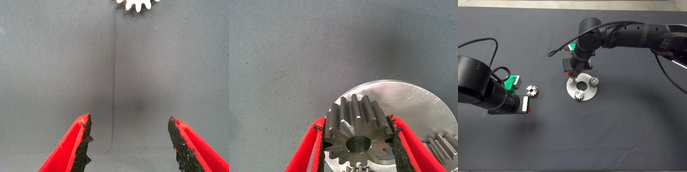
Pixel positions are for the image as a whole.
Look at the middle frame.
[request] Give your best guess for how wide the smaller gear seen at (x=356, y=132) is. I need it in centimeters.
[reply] 4.0 cm
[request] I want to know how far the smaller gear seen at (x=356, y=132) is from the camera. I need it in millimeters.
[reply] 78 mm
